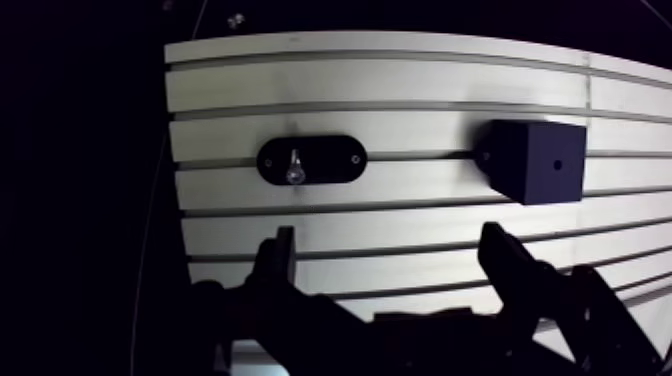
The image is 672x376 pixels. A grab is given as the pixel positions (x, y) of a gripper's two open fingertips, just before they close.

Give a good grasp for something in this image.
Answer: [[512, 203], [524, 113]]

